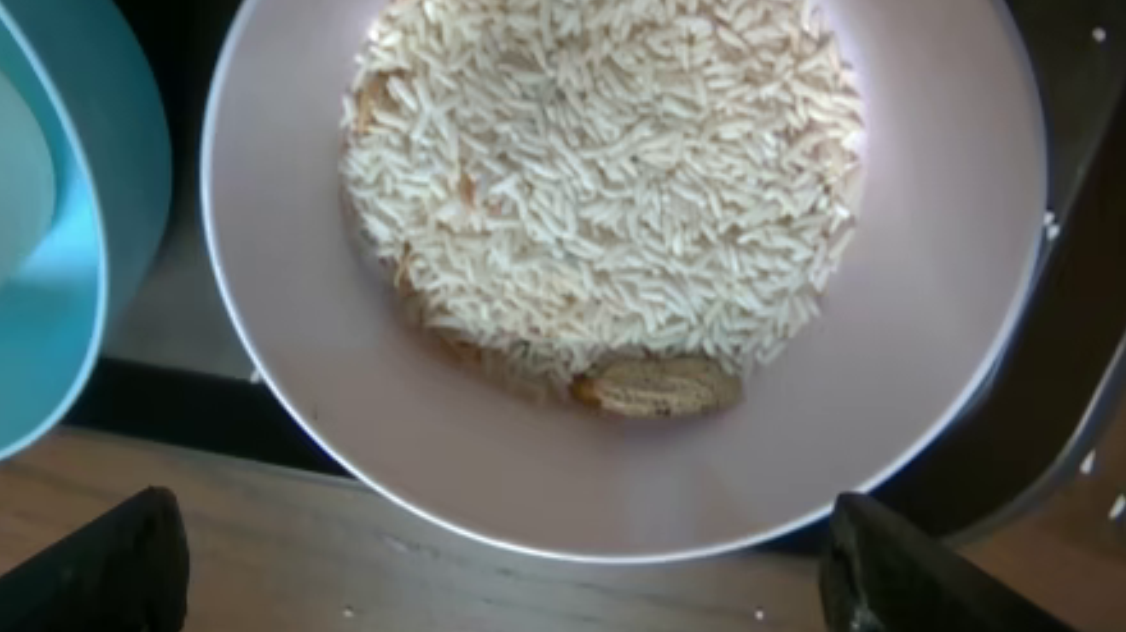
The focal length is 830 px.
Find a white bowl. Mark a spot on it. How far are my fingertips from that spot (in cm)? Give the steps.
Where the fingertips would meet: at (492, 567), depth ≈ 9.5 cm
White bowl: at (556, 482), depth ≈ 15.4 cm
Ahead = object depth − fingertip depth = 15.4 − 9.5 = 5.9 cm
Right of the fingertips ≈ 1.2 cm
Down from the fingertips ≈ 0.6 cm
Total distance = √(ahead² + right² + down²) = √(5.9² + 1.2² + 0.6²) = 6.1 cm
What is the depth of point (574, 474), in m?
0.156
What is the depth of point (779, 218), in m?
0.157
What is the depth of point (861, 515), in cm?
8.6
